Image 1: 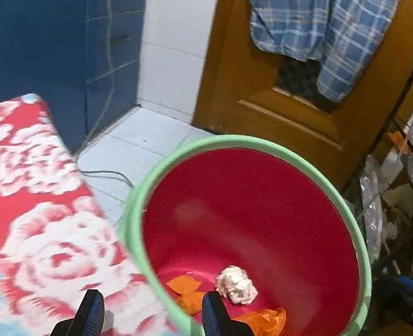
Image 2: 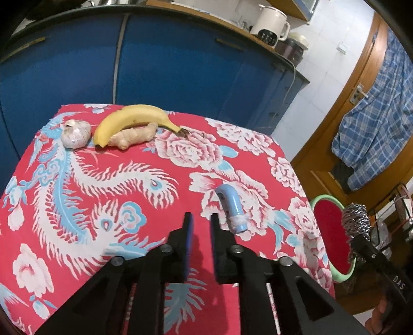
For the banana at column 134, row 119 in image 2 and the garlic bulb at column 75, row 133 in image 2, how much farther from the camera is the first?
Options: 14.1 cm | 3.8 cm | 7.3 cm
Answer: 7.3 cm
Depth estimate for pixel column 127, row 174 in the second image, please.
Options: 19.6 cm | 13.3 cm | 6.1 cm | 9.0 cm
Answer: 19.6 cm
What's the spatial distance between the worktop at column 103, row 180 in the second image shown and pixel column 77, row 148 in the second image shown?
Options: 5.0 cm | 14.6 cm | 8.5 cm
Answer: 8.5 cm
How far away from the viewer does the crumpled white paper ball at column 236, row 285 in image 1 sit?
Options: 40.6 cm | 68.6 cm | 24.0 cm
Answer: 40.6 cm
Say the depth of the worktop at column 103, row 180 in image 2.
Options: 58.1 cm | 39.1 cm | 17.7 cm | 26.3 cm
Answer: 17.7 cm
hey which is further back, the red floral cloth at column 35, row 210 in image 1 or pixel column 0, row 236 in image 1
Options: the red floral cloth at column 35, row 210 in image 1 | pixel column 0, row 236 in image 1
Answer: the red floral cloth at column 35, row 210 in image 1
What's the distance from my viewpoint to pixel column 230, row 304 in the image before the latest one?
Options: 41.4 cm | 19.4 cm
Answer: 41.4 cm
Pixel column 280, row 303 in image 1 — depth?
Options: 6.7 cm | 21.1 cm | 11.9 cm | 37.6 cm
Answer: 37.6 cm
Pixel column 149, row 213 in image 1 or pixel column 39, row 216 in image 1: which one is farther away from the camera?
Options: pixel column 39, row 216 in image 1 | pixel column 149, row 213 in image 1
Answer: pixel column 149, row 213 in image 1
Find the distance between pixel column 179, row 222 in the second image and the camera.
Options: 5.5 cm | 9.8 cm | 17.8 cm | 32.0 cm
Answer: 17.8 cm
